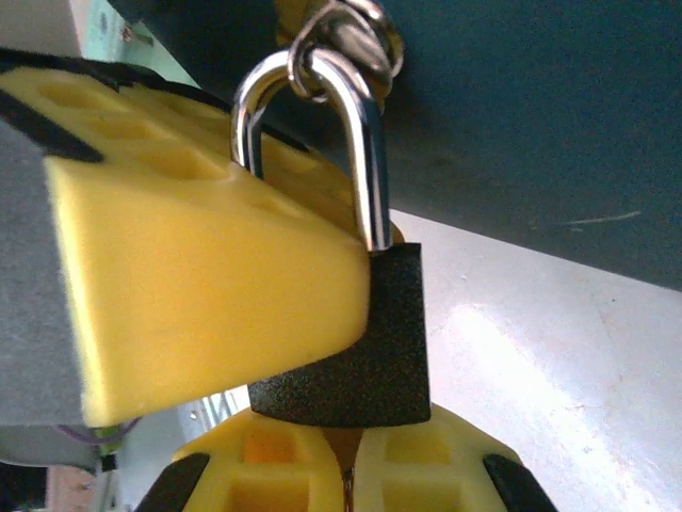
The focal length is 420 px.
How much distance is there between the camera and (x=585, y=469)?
0.425 ft

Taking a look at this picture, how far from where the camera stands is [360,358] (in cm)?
6.4

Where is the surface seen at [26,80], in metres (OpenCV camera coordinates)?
(-0.046, -0.026, 0.061)

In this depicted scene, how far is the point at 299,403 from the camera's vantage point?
68 millimetres

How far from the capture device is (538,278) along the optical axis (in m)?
0.143

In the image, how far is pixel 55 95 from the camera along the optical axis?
0.204ft

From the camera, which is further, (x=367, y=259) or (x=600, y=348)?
(x=600, y=348)

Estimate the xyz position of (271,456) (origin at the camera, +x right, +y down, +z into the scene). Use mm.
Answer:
(-12, 35, 72)

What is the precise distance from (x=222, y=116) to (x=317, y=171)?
0.94 inches

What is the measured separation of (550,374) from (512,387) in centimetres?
1.6

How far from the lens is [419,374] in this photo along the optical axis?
2.51 inches

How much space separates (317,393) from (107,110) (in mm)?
55

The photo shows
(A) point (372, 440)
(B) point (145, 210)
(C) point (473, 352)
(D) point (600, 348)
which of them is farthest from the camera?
(C) point (473, 352)

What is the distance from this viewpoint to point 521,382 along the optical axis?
0.147 m

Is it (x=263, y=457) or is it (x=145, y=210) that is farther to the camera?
(x=263, y=457)

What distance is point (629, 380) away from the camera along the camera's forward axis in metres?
0.121

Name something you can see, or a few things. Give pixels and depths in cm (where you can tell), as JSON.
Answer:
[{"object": "padlock", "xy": [368, 357], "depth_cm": 6.4}, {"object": "key", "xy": [347, 484]}, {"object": "ring", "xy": [373, 21]}]

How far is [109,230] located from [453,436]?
59 millimetres
